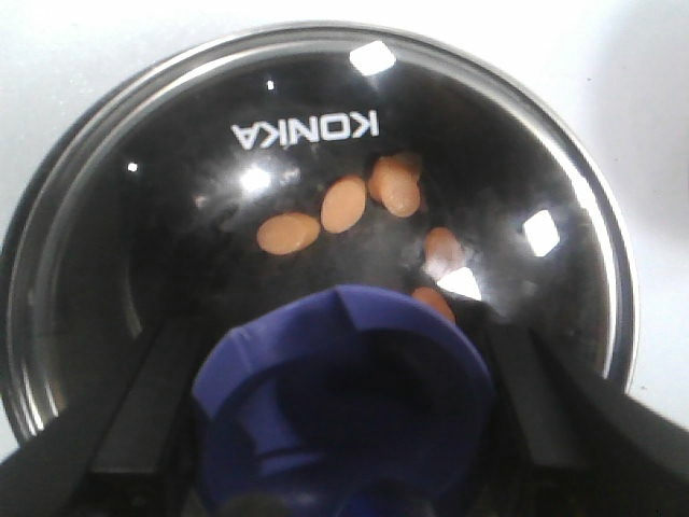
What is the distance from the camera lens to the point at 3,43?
0.210 meters

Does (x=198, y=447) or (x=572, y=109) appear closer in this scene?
(x=198, y=447)

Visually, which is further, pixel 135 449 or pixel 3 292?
pixel 3 292

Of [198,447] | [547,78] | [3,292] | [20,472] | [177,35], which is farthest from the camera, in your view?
[547,78]

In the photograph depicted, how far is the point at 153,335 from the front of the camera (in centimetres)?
9.7

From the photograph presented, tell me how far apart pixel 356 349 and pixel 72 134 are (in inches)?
4.20

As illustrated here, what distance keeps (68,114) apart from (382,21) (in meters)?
0.135

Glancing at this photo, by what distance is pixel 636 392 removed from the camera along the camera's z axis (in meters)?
0.269

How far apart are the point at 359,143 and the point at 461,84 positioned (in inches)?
1.88

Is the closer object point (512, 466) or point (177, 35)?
point (512, 466)

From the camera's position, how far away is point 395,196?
0.221 meters

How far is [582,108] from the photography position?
24.3cm

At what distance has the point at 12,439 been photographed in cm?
23.9

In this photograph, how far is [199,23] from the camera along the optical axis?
0.707 feet

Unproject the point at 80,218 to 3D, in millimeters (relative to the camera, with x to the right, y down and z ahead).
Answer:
(-81, -5, 162)

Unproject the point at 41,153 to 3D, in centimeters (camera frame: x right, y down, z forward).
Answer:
(-12.5, -3.3, 21.9)

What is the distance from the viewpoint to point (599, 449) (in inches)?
3.13

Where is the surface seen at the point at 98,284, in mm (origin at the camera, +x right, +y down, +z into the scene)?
(-87, 18, 187)

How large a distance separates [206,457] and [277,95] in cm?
12.9

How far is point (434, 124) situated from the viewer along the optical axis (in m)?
0.207

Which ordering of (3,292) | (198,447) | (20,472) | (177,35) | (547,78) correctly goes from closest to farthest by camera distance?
(20,472) → (198,447) → (3,292) → (177,35) → (547,78)

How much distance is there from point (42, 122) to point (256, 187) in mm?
91

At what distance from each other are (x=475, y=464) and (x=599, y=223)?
0.106 metres
